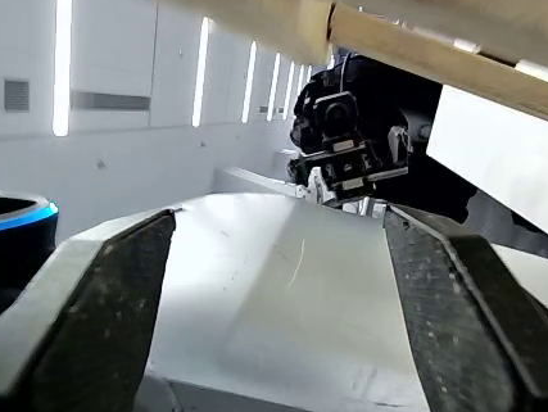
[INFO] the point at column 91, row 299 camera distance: 6 centimeters
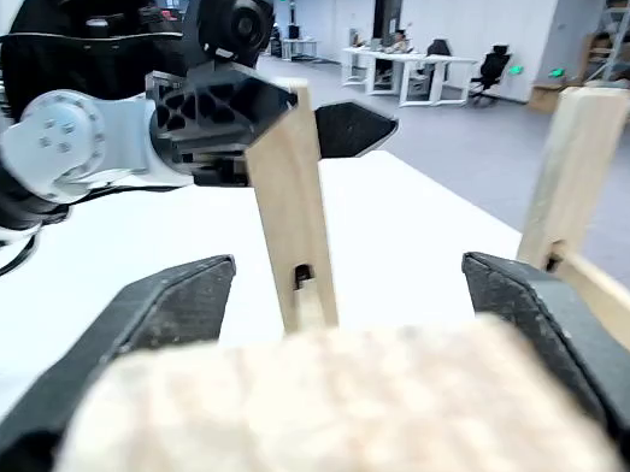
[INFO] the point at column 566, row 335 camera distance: 6 centimeters
